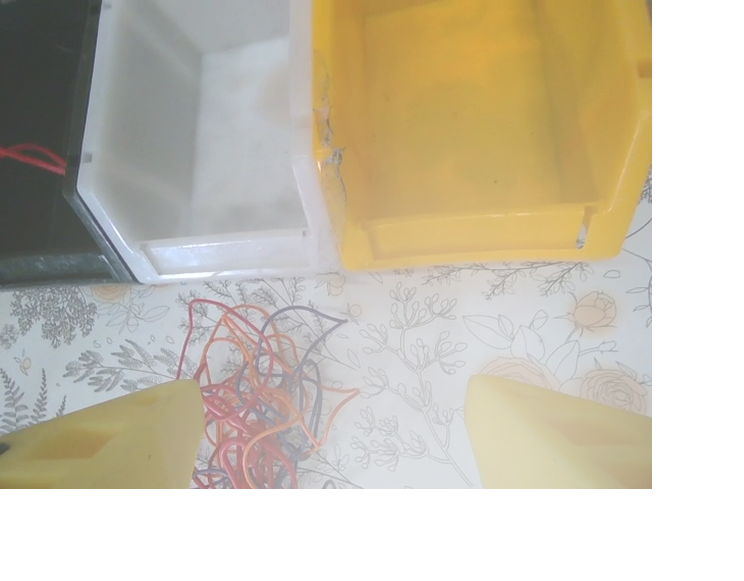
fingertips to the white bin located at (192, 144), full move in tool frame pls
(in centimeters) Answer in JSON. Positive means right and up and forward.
{"right_cm": -9.4, "up_cm": 1.8, "forward_cm": 20.9}
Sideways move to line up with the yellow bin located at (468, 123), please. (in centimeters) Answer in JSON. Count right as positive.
{"right_cm": 7.9}
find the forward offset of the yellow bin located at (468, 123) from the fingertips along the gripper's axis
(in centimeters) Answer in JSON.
{"result_cm": 16.0}
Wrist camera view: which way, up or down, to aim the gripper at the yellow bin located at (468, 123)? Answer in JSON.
{"result": "up"}
